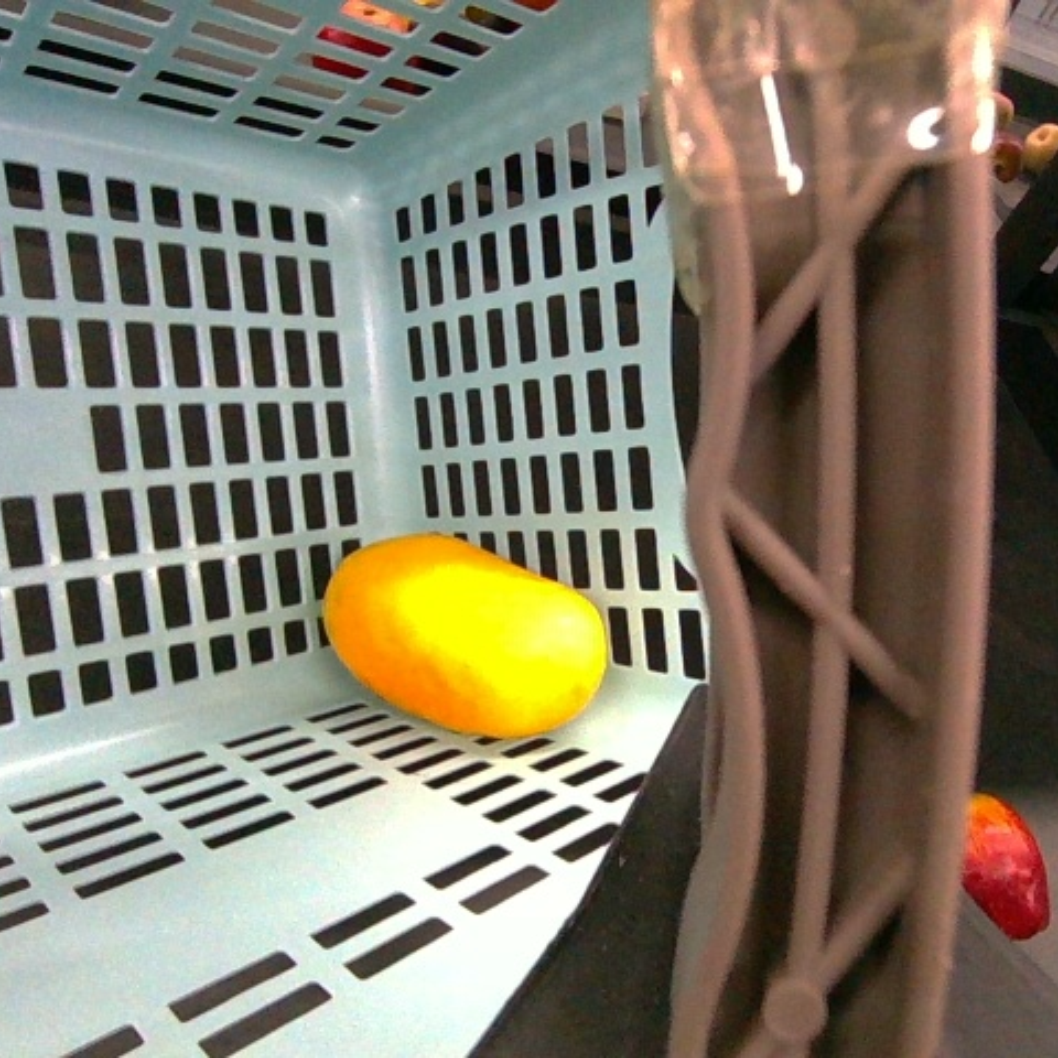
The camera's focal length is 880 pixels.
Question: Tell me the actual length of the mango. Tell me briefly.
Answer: close to 10.0cm

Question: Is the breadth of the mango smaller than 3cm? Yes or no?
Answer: No.

